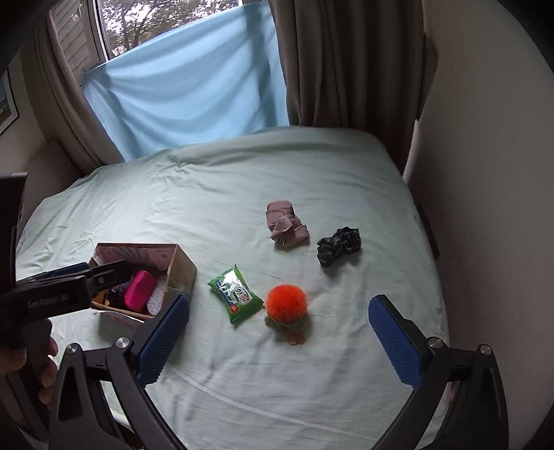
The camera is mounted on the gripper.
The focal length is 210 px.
Prompt: Next, the distance between the orange pom-pom at (286, 304) and the spot at (220, 395).
A: 1248 millimetres B: 685 millimetres C: 376 millimetres D: 207 millimetres
Response: D

Prompt: Is the spot at (418, 279) set back farther from the camera than the spot at (139, 150)?
A: Yes B: No
Response: B

Prompt: How far does the orange pom-pom at (286, 304) lie from the point of view of this shot?
A: 490 millimetres B: 322 millimetres C: 211 millimetres D: 746 millimetres
Response: B

Prompt: Say which is more distant from the camera: the spot at (246, 167) or the spot at (220, 395).
A: the spot at (246, 167) B: the spot at (220, 395)
Response: A

Prompt: Need depth of the spot at (188, 279) from the camera.
A: 235 millimetres B: 406 millimetres
Response: B

